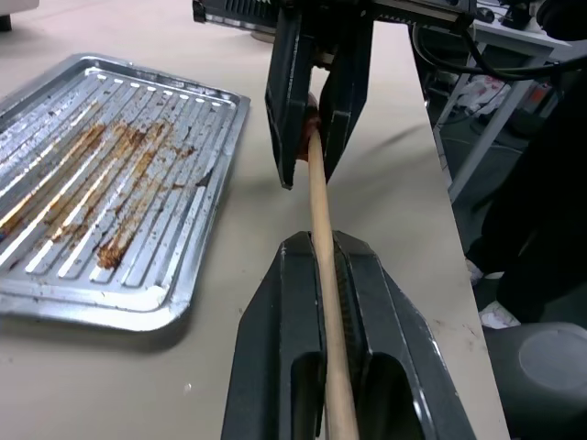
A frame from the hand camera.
1. how far between pixel (116, 59) and pixel (157, 237)
Answer in meters.
0.20 metres
2. Pixel (157, 237): more than 0.39 metres from the lens or not? Reply YES or NO.
NO
3. Compute the depth of pixel (114, 56) in camera coordinates. Answer in meters.
0.32 metres
4. Judging by depth only, is pixel (441, 316) nearer to the viewer than pixel (105, 321)? Reply YES or NO.
NO
5. distance from camera to pixel (116, 59)? Answer in meters.
0.29 metres
